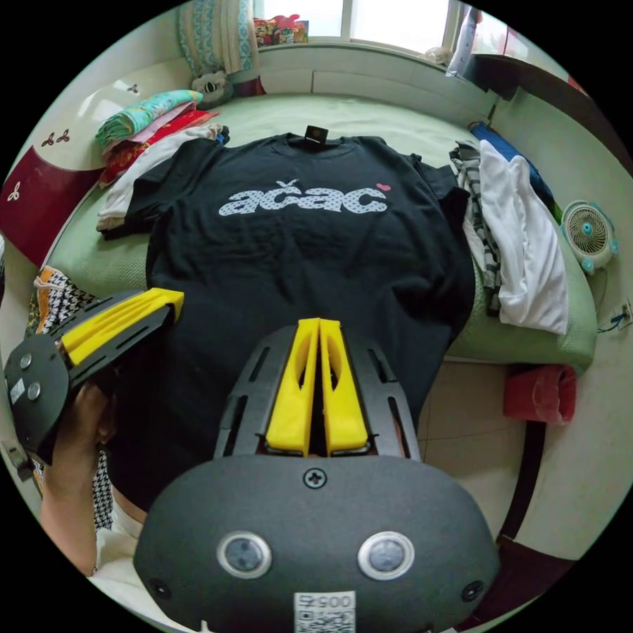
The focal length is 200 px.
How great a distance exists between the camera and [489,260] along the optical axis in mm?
276

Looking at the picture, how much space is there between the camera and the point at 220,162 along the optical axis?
450 millimetres

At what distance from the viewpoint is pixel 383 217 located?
34.2 cm

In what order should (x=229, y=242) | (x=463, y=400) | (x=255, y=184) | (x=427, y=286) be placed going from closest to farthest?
(x=427, y=286), (x=229, y=242), (x=255, y=184), (x=463, y=400)

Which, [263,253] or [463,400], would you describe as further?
[463,400]

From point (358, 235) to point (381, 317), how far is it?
0.528ft

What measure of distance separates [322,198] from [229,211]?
0.199 m

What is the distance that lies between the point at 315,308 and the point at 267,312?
67 mm

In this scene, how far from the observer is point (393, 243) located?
31.7cm

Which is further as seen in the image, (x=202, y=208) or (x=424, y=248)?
(x=202, y=208)

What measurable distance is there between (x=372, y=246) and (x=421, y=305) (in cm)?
12.8

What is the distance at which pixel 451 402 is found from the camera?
77.5 cm

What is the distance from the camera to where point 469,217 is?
33.2cm

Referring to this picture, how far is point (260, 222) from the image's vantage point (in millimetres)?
350

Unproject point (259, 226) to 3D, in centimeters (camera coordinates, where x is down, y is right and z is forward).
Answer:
(-17.2, -10.8, 34.6)

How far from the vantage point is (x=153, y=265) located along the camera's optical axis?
347 mm

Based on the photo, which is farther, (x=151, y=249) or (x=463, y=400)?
(x=463, y=400)

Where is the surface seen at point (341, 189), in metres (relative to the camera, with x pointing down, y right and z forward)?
(-0.281, 0.054, 0.385)

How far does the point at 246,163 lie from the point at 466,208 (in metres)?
0.570

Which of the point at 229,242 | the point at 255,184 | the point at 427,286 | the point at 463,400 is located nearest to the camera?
the point at 427,286

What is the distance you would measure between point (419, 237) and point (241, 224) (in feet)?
1.111

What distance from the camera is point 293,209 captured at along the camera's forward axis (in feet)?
1.174

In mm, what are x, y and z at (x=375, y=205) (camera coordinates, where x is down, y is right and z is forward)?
(-229, 119, 358)
